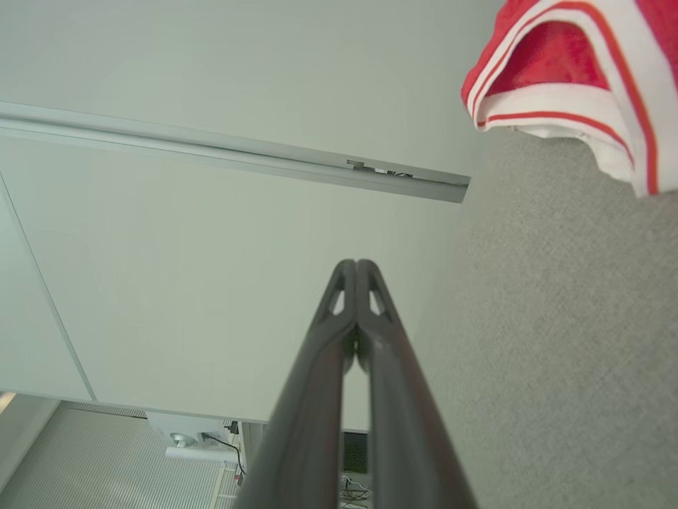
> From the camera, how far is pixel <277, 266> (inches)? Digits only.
34.6
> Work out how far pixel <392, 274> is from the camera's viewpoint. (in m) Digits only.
0.862
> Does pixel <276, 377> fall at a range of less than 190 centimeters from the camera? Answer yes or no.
yes
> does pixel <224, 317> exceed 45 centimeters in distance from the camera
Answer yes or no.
yes
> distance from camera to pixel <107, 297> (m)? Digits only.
0.983
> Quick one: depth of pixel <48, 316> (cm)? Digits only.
104.7
